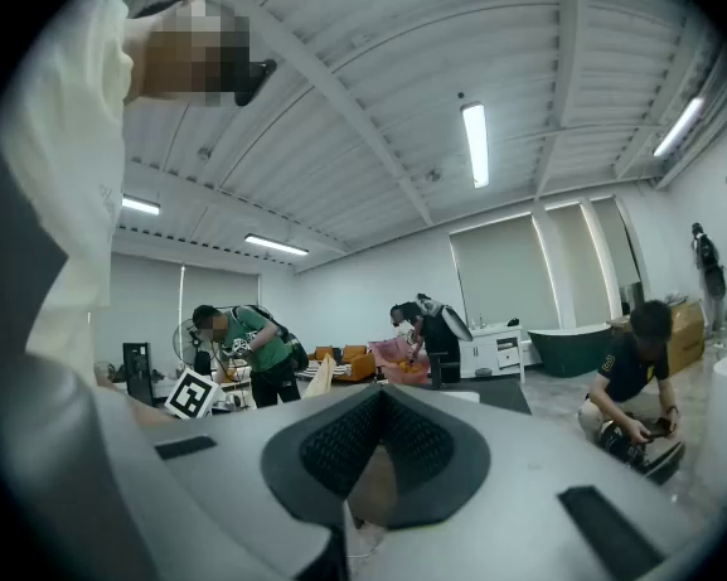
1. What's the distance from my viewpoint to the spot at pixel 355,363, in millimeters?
3295 millimeters
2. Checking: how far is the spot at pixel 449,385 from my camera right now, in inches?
35.9 inches
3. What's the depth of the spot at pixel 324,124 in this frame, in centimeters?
140.8 centimeters
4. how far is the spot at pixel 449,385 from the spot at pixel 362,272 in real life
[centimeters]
342.1 centimeters
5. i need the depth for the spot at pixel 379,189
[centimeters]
246.6 centimeters
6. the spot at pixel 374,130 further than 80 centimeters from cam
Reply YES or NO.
YES
